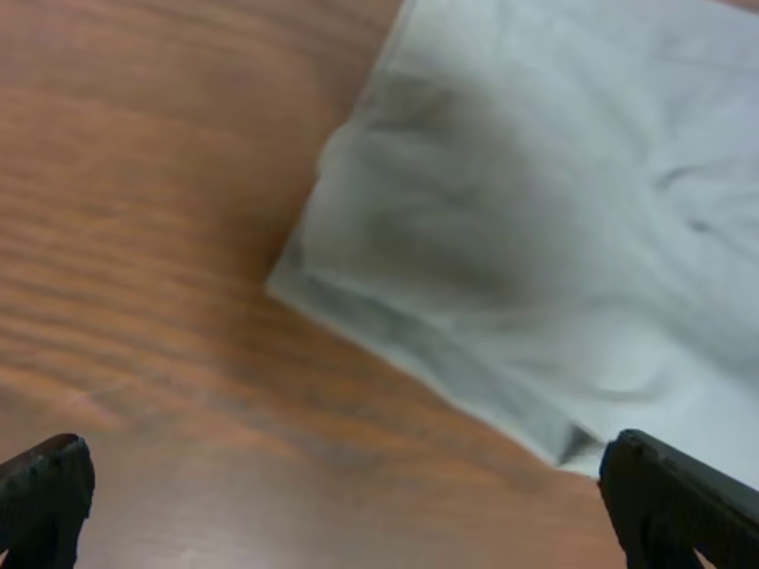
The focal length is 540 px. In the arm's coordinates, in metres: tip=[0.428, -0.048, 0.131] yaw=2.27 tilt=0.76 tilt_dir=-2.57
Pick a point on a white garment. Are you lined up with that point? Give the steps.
White garment: pixel (588, 236)
Spot straight below the gripper: (305, 446)
Gap right in the image ≈ 0.135 m
Gap up in the image ≈ 0.100 m
Image right, in the arm's axes = (cos(yaw), sin(yaw)) = (cos(2.27), sin(2.27)) = (-0.644, 0.765)
Image up, in the arm's axes = (-sin(yaw), cos(yaw)) = (-0.765, -0.644)
Move = gap right × image right + gap up × image up = 0.135 × (-0.644, 0.765) + 0.100 × (-0.765, -0.644) = (-0.163, 0.039) m
Target = tip + move = (0.428, -0.048) + (-0.163, 0.039) = (0.265, -0.009) m
Length of the move = √((-0.163)² + 0.039²) = 0.168 m
Lined up (within 0.02 m)? 0.168 ≥ 0.02, so no
